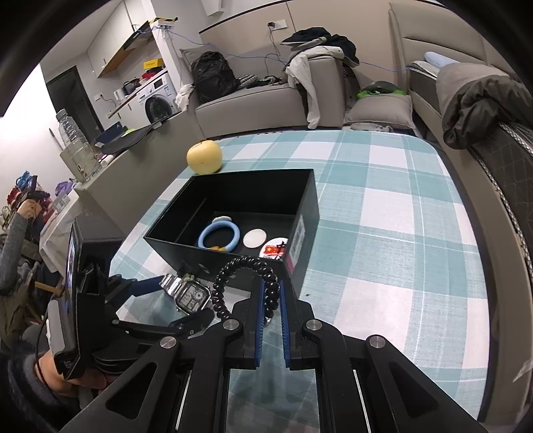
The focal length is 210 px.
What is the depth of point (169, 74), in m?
1.37
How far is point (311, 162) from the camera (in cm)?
35.3
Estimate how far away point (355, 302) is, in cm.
17.5
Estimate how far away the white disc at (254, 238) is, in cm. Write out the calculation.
True size ≈ 3.0 cm
Opposite edges: (243, 238), (266, 238)
Apparent size = 266 - 243 = 23 px
Distance = focal length × true size / apparent size = 210 × 3.0 / 23 = 27.4 cm
